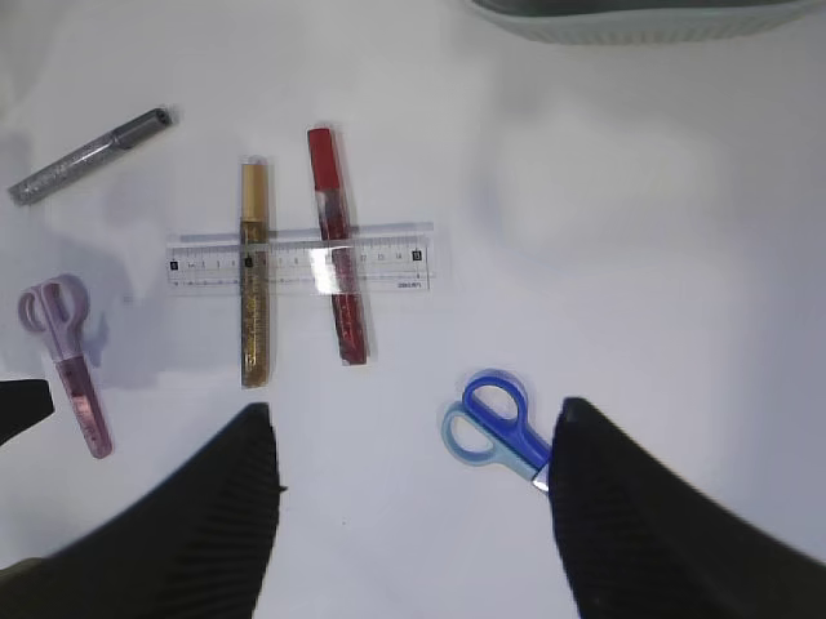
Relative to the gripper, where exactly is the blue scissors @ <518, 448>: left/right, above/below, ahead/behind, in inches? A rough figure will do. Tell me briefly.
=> You'd move 2 in right, 6 in down and 6 in forward.
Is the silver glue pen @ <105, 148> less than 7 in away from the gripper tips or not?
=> nope
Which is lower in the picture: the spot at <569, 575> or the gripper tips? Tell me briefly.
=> In the picture, the spot at <569, 575> appears lower than the gripper tips.
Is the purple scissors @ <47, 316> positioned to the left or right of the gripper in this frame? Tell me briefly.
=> Left, no doubt.
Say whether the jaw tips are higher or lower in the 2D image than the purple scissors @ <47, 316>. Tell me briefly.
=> The jaw tips are lower in the 2D image.
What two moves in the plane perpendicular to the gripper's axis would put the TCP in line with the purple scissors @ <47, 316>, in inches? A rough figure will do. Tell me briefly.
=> It's 9 in left and 5 in down.
